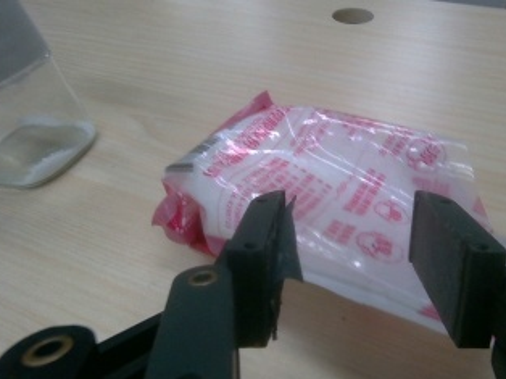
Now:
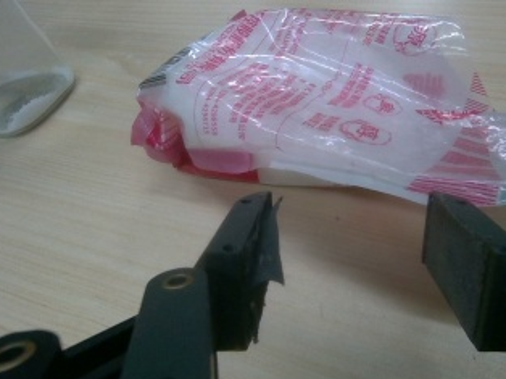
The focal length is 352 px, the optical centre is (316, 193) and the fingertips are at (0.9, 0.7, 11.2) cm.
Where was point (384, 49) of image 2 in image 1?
[398, 161]
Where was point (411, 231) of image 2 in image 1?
[417, 343]
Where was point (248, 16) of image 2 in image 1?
[275, 110]
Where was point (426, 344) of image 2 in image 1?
out of view
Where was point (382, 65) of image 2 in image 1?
[395, 176]
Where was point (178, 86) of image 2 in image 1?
[204, 177]
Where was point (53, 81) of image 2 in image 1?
[75, 135]
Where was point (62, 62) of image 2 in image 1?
[85, 116]
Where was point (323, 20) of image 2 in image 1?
[343, 123]
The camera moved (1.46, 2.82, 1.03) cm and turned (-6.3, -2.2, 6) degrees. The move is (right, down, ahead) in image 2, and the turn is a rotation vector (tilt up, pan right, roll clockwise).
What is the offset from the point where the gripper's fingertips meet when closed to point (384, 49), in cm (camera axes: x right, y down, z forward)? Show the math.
In image 1: (398, 161)
Lens distortion: small
Without the rotation = (398, 161) rotated by (6.3, 2.2, -6) degrees = (408, 112)
Parallax in y = 112 - 49 = 63 px
Pixels from centre = 112 - 193 = -81 px
Depth = (focal length · move down - pixels from centre · move ahead) / parallax = (352 · 2.82 - (-81) · 1.03) / 63 = (992.64 - (-83.43)) / 63 = 1076.07 / 63 = 17.1 cm
Right of the camera = (x - centre x) · depth / focal length = (384 - 316) · 17.1 / 352 = 3.3 cm
Down from the camera = (y - centre y) · depth / focal length = (49 - 193) · 17.1 / 352 = -7.0 cm
Offset = (right, down, depth) - fingertips = (3.3, -7.0, 17.1) - (0.9, 0.7, 11.2) = (2.4, -7.7, 5.9) cm
Between the fingers? no
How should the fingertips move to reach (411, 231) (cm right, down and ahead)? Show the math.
In image 1: (417, 343)
Lens distortion: small
Without the rotation = (417, 343) rotated by (6.3, 2.2, -6) degrees = (440, 289)
Parallax in y = 289 - 231 = 58 px
Pixels from centre = 289 - 193 = 96 px
Depth = (focal length · move down - pixels from centre · move ahead) / parallax = (352 · 2.82 - 96 · 1.03) / 58 = (992.64 - 98.88) / 58 = 893.76 / 58 = 15.4 cm
Right of the camera = (x - centre x) · depth / focal length = (411 - 316) · 15.4 / 352 = 4.2 cm
Down from the camera = (y - centre y) · depth / focal length = (231 - 193) · 15.4 / 352 = 1.7 cm
Offset = (right, down, depth) - fingertips = (4.2, 1.7, 15.4) - (0.9, 0.7, 11.2) = (3.3, 1.0, 4.2) cm
Between the fingers? no
